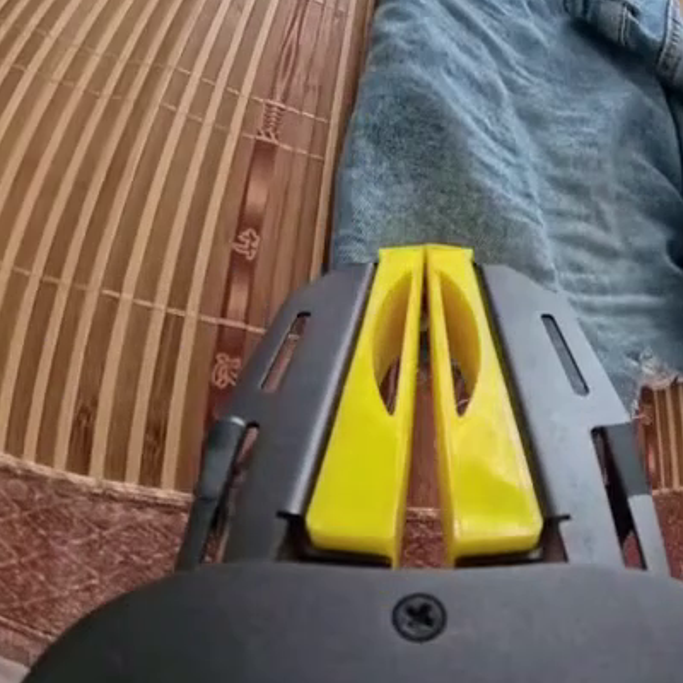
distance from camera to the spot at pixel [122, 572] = 16.9 centimetres.
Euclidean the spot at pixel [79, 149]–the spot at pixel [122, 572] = 17.8 centimetres.
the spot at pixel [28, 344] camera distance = 17.4 centimetres.
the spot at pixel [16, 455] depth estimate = 16.5 centimetres.
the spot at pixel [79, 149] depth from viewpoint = 19.3 centimetres.
